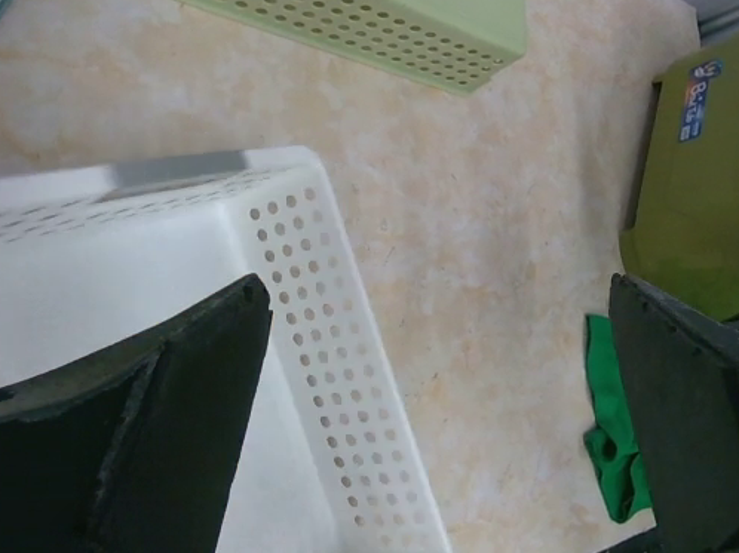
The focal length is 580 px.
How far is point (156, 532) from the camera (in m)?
0.09
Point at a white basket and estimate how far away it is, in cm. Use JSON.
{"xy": [94, 252], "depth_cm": 31.8}
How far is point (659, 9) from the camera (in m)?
0.83
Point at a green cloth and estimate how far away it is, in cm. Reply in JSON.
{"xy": [612, 444], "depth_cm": 57.4}
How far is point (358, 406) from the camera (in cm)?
35.7
